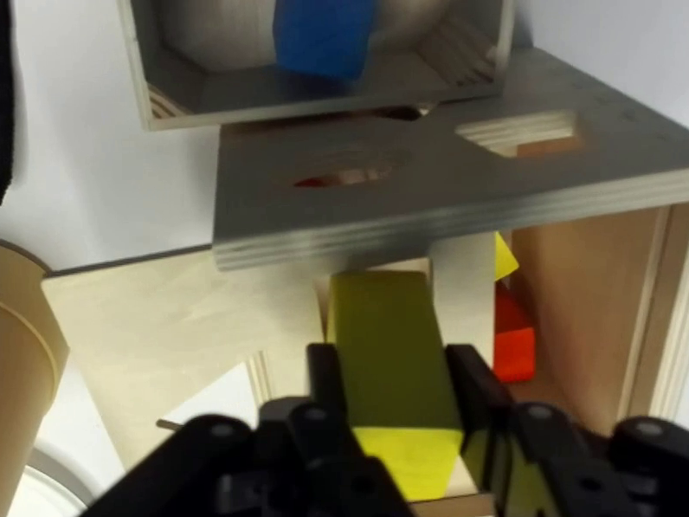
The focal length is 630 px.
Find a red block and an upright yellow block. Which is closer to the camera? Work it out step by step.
Red block: at (514, 345), depth ~ 28.3 cm
Upright yellow block: at (392, 345), depth ~ 16.0 cm
Depths: 16.0 < 28.3
Answer: upright yellow block
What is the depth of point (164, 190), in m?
0.310
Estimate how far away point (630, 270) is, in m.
0.211
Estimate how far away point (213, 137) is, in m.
0.296
